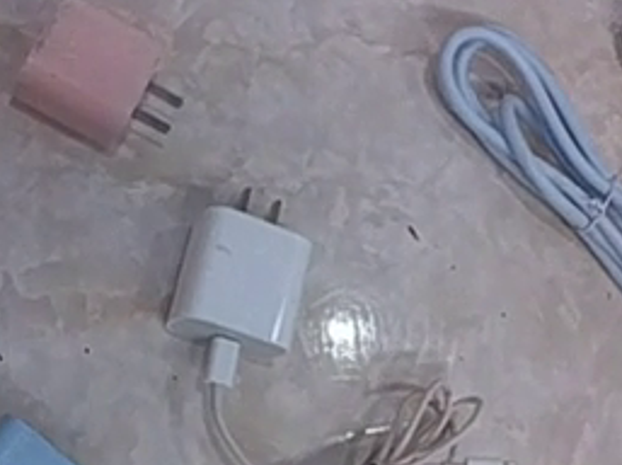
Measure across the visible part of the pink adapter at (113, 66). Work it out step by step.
Physical size ~ 4.3 cm
Endpoints: (76, 133), (135, 28)
Apparent size = sqrt((135 - 76)**2 + (133 - 28)**2) = 120 px
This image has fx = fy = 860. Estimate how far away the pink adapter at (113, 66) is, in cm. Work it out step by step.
Depth = focal length * physical size / apparent size = 860 * 4.3 / 120 = 30.8 cm
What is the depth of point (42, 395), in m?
0.280
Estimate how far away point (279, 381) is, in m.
0.319
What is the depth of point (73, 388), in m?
0.285
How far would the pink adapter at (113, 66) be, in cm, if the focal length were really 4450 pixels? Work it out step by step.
Depth = focal length * physical size / apparent size = 4450 * 4.3 / 120 = 159.5 cm
